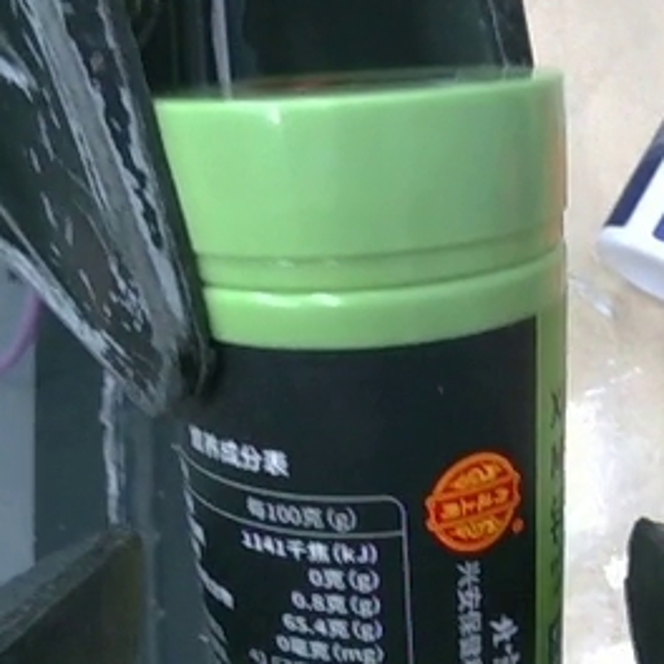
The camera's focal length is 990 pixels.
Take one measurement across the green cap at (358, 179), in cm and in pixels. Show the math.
Real size ≈ 4.1 cm
Edge pixels: (179, 191), (565, 167)
Size in pixels = sqrt((565 - 179)^2 + (191 - 167)^2) = 387 px
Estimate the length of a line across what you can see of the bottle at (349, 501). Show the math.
Real size ≈ 4.5 cm
Edge pixels: (191, 511), (562, 488)
Size in pixels = sqrt((562 - 191)^2 + (511 - 488)^2) = 372 px
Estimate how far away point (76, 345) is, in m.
0.469
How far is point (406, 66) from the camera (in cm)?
14.2
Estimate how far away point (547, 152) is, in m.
0.105
